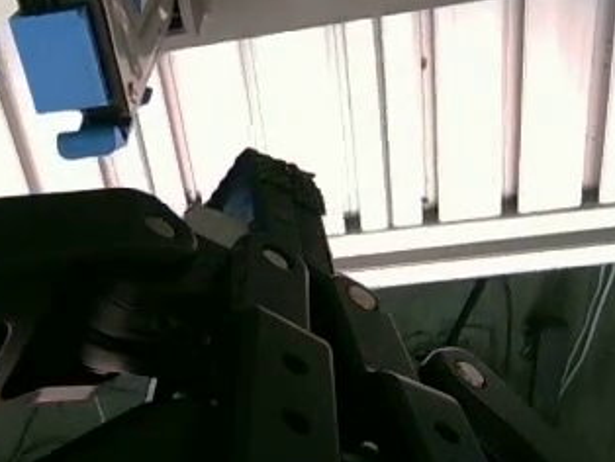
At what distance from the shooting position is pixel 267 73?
0.369 meters

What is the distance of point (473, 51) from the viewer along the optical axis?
14.54 inches

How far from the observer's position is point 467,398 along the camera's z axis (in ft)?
0.382

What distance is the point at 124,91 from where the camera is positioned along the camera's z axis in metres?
0.206

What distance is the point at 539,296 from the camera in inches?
58.00

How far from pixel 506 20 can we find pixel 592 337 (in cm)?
128.2

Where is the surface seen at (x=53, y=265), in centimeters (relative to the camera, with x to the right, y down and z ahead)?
(-3.1, 0.4, 9.3)

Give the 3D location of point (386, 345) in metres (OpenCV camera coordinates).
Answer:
(0.012, 0.017, 0.120)

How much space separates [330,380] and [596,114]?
0.334 metres

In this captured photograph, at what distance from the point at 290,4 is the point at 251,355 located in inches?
10.89

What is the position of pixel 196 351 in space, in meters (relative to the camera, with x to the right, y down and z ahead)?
(-0.016, 0.017, 0.110)

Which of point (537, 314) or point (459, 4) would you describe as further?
point (537, 314)

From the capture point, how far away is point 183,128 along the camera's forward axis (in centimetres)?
38.1

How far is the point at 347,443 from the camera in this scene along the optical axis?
4.15 inches

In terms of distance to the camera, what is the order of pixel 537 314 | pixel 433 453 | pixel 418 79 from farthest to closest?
pixel 537 314 > pixel 418 79 > pixel 433 453

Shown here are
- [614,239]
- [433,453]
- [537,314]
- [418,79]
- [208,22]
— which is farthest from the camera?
[537,314]

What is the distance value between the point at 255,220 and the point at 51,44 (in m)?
0.089

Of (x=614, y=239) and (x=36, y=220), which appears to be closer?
(x=36, y=220)

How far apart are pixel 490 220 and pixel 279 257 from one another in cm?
30.6

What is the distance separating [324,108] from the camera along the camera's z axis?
38.0 centimetres

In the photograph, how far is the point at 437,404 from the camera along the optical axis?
103mm

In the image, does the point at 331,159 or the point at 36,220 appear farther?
the point at 331,159

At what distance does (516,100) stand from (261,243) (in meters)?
0.289
